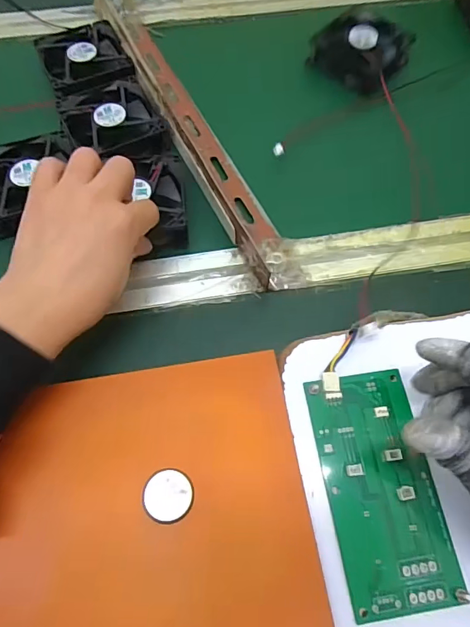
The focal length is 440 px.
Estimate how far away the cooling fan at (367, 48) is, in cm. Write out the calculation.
Edges: (322, 27), (399, 73)
Actual span: about 9.2 cm
Span in pixels = sqrt((399 - 322)^2 + (73 - 27)^2) = 90 px
Distance = focal length * actual span / span in pixels = 440 * 9.2 / 90 = 45.0 cm
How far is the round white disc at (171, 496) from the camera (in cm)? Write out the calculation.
Edges: (168, 468), (168, 524)
Actual span: about 3.3 cm
Span in pixels = 524 - 468 = 56 px
Distance = focal length * actual span / span in pixels = 440 * 3.3 / 56 = 25.9 cm
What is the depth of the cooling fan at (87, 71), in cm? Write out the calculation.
Edges: (44, 70), (121, 46)
Actual span: about 8.0 cm
Span in pixels = sqrt((121 - 44)^2 + (70 - 46)^2) = 81 px
Distance = focal length * actual span / span in pixels = 440 * 8.0 / 81 = 43.5 cm
